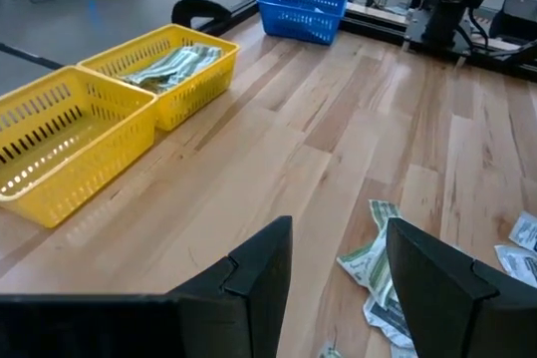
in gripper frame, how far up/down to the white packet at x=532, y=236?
10.9 cm down

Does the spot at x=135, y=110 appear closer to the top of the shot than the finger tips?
yes

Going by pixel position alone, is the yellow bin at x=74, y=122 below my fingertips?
no

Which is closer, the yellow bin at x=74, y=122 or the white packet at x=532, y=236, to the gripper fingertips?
the white packet

